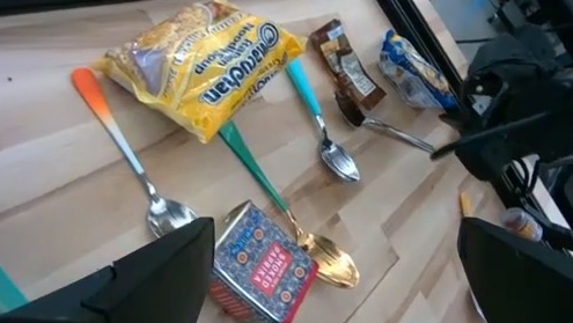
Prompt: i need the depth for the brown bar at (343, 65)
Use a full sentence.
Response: The range from the camera to the brown bar at (343, 65) is 47 centimetres.

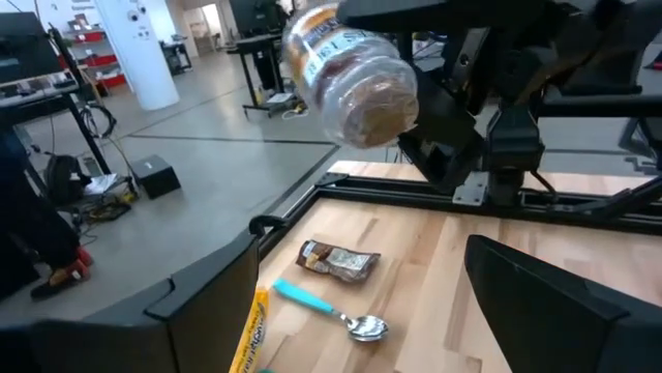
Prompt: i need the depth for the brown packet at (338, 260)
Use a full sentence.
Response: The range from the camera to the brown packet at (338, 260) is 53 centimetres.

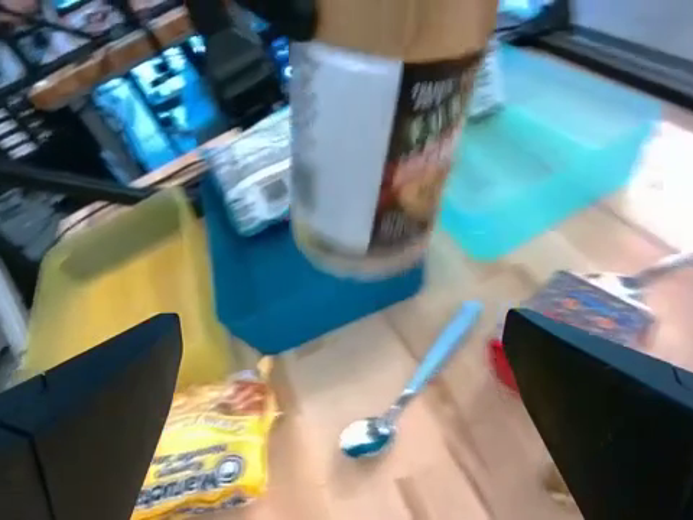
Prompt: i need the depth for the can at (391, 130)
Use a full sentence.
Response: The range from the camera to the can at (391, 130) is 13 centimetres.

